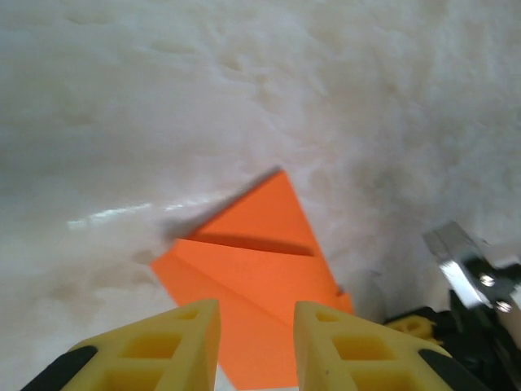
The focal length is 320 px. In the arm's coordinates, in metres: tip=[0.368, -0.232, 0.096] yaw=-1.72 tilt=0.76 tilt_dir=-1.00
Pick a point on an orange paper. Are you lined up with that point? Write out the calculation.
Orange paper: at (252, 261)
Spot straight below the gripper: (162, 268)
Gap right in the picture ~ 0.054 m
Gap up in the picture ~ -0.001 m
Picture right, in the arm's axes = (cos(yaw), sin(yaw)) = (cos(-1.72), sin(-1.72)) = (-0.149, -0.989)
Picture up, in the arm's axes = (-sin(yaw), cos(yaw)) = (0.989, -0.149)
Move = gap right * picture right + gap up * picture up = 0.054 * (-0.149, -0.989) + (-0.001) * (0.989, -0.149) = (-0.009, -0.053) m
New position = tip + move = (0.368, -0.232) + (-0.009, -0.053) = (0.359, -0.285) m
Distance to move = sqrt((-0.009)**2 + (-0.053)**2) = 0.054 m
Lined up (within 0.02 m)? 0.054 >= 0.02, so no
